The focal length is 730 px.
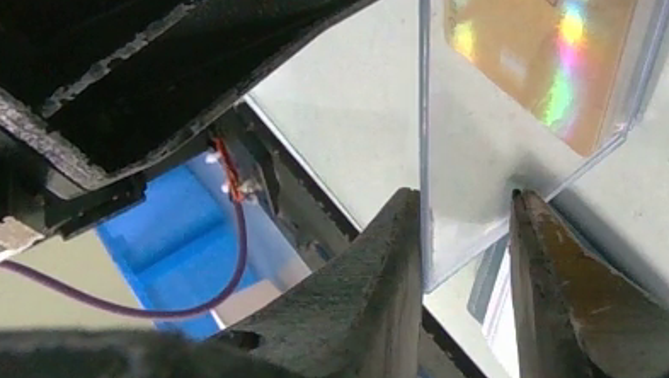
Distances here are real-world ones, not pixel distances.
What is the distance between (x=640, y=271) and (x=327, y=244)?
30.5cm

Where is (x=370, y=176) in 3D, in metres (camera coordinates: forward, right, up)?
(0.347, 0.018, 0.006)

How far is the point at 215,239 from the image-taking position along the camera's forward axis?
79.9cm

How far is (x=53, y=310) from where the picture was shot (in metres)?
1.039

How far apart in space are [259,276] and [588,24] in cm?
66.0

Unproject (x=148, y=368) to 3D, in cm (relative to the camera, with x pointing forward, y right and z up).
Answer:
(3.6, -0.8, -0.8)

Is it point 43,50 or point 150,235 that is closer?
point 43,50

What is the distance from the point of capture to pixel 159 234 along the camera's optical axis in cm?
79.9

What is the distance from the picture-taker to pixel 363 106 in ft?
1.002

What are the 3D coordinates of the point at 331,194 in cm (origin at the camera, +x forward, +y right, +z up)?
(42.6, 0.0, -0.3)

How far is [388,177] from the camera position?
0.327 m

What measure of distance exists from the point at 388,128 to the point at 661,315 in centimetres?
22.1

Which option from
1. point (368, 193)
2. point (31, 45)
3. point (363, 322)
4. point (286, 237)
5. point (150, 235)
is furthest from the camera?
point (150, 235)

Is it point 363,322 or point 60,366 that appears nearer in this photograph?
point 60,366

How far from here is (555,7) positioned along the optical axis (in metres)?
0.139

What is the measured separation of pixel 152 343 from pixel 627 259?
0.179 m

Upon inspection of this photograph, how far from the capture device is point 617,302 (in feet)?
0.274

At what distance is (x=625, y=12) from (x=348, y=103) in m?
0.194

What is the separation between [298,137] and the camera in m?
0.419

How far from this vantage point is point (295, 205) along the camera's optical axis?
50.0 centimetres

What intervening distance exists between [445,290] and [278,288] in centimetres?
41.2

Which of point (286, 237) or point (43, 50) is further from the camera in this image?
point (286, 237)

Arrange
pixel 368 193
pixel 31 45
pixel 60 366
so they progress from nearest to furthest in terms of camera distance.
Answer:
pixel 60 366
pixel 31 45
pixel 368 193
